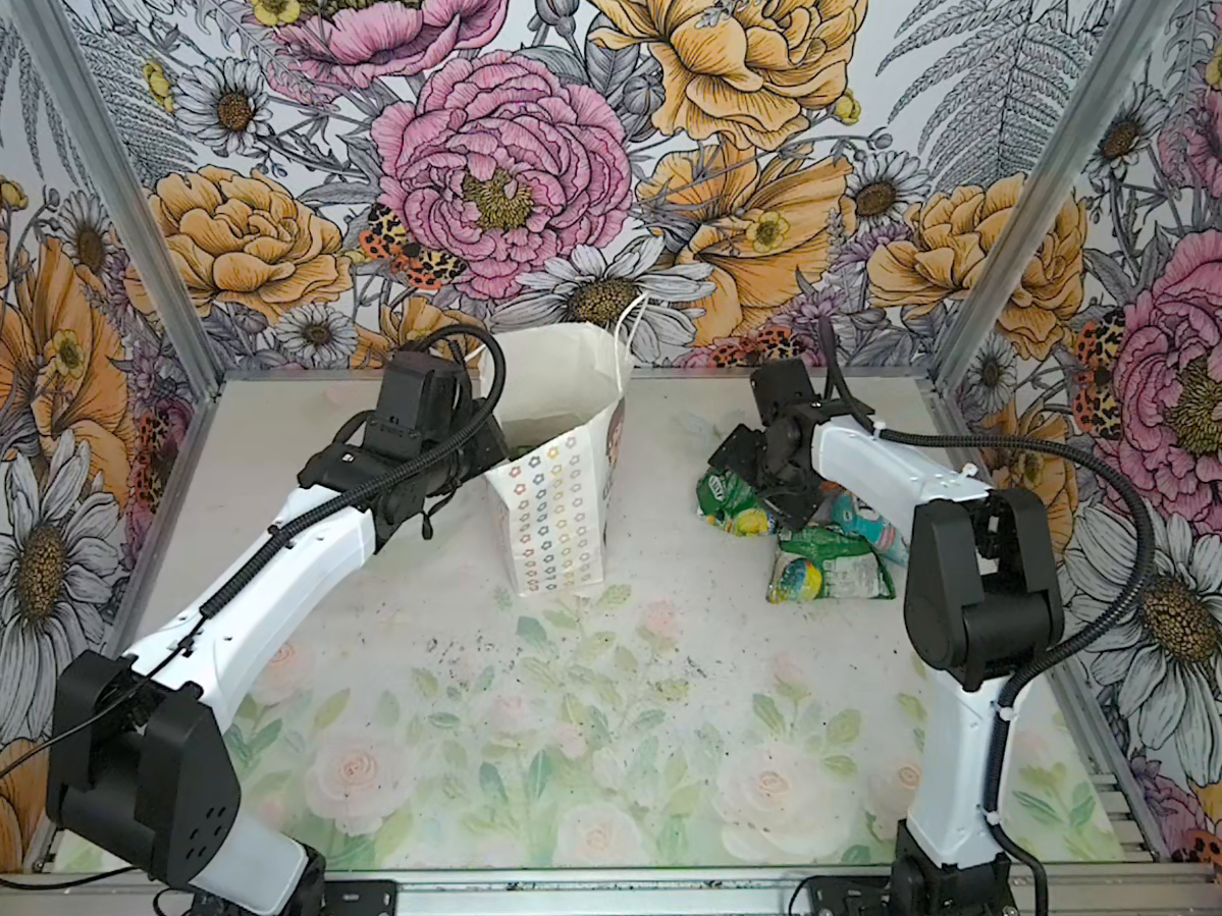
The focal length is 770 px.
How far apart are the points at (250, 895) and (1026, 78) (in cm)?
116.5
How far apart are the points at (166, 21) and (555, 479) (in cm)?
67.1
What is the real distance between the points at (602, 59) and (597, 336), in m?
0.322
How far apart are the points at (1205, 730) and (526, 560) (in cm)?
72.8
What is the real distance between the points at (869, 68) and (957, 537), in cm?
62.9
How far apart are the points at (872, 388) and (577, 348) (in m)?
0.573
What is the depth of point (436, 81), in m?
0.921
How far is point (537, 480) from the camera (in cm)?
81.7
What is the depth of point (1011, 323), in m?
1.114
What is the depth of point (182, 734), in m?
0.417
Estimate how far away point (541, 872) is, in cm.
79.3
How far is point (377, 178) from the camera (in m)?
1.013
